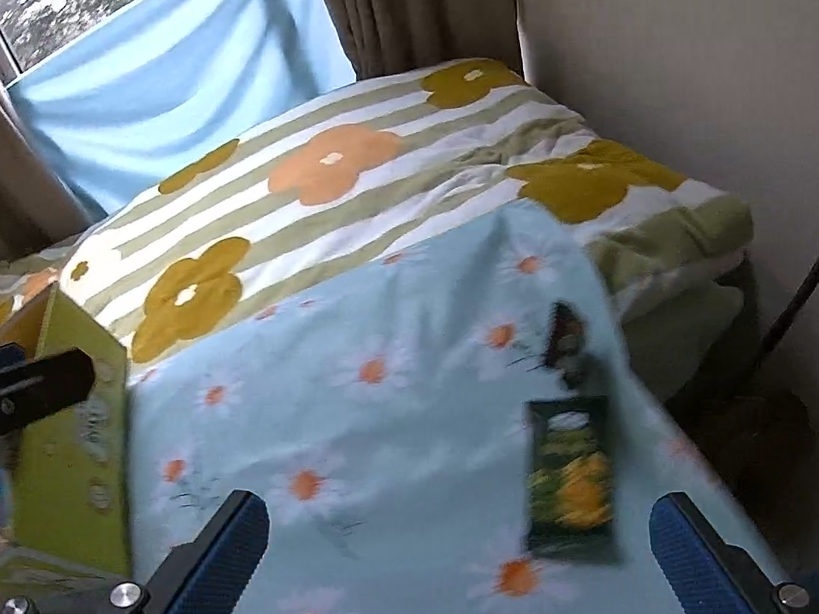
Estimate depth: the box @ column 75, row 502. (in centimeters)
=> Roughly 21.1 cm
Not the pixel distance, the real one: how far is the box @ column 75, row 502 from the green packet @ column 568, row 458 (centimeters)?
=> Roughly 30.7 cm
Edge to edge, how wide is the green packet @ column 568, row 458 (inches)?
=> Roughly 1.7 in
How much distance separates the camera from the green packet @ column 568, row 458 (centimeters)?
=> Roughly 23.3 cm
